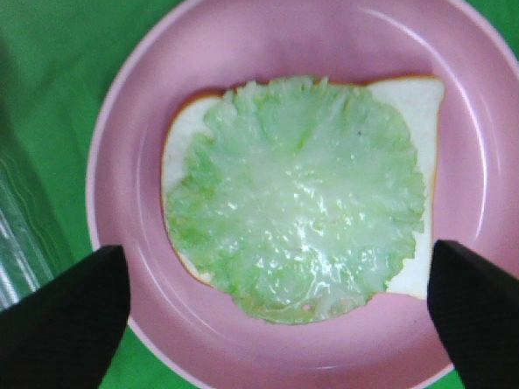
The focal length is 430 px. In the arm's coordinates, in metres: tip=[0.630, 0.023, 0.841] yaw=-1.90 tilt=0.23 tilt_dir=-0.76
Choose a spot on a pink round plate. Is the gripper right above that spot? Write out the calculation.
Pink round plate: pixel (359, 25)
Spot straight below the gripper: (258, 202)
Error right in the image ≈ 0.047 m
Error up in the image ≈ 0.082 m
Image right, in the arm's axes = (cos(yaw), sin(yaw)) = (cos(-1.90), sin(-1.90)) = (-0.323, -0.946)
Image up, in the arm's axes = (-sin(yaw), cos(yaw)) = (0.946, -0.323)
Move = error right * image right + error up * image up = 0.047 * (-0.323, -0.946) + 0.082 * (0.946, -0.323) = (0.062, -0.071) m
New position = tip + move = (0.630, 0.023) + (0.062, -0.071) = (0.692, -0.048) m
Distance to move = sqrt(0.062^2 + (-0.071)^2) = 0.094 m
Lined up (within 0.02 m)? 0.094 >= 0.02, so no
